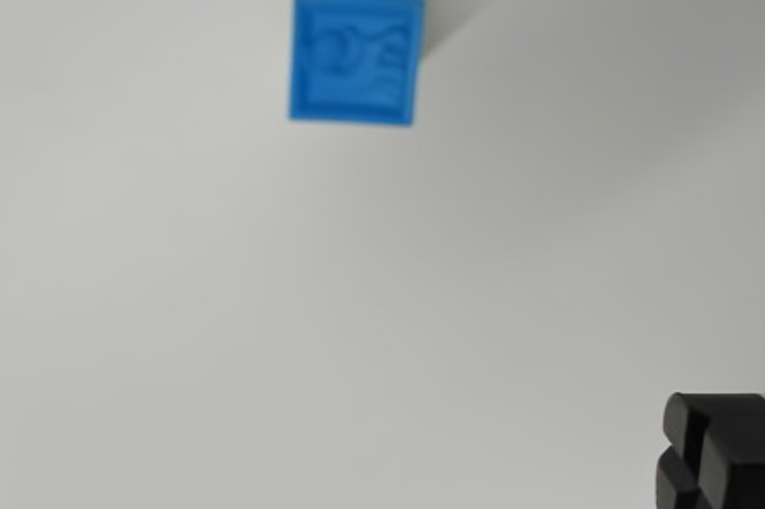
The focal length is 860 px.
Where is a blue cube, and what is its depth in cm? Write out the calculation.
Pixel: (357, 38)
Edges: (294, 49), (419, 56)
Size in the image = sqrt((419 - 294)**2 + (56 - 49)**2) = 125 px
Actual size ~ 5.2 cm
Depth = focal length * actual size / size in the image = 860 * 5.2 / 125 = 35.8 cm
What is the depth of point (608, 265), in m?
0.498
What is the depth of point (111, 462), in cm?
54.5
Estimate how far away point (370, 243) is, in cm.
49.6
